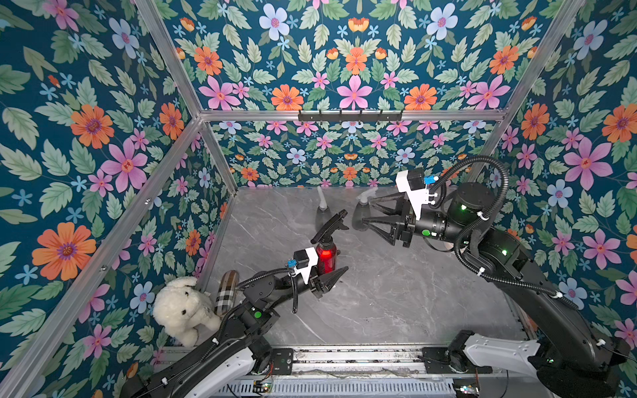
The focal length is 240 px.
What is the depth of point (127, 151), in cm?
66.2
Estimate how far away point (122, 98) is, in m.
0.64
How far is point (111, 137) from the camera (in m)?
0.61
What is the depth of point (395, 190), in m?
1.23
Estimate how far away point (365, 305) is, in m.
0.87
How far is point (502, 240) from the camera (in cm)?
42.3
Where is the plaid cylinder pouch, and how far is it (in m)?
(225, 297), 0.848 m
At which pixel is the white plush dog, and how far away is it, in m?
(180, 309), 0.680 m
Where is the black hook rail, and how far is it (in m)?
(320, 117), 0.934 m
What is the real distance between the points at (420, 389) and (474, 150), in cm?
96.2
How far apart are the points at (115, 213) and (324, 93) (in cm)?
73.7
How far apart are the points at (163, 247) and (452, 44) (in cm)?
114.1
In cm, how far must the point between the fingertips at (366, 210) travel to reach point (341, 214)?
5.7
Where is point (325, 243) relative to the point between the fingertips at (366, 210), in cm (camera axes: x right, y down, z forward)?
-8.6, 7.0, -1.0
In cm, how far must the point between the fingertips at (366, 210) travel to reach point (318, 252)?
13.8
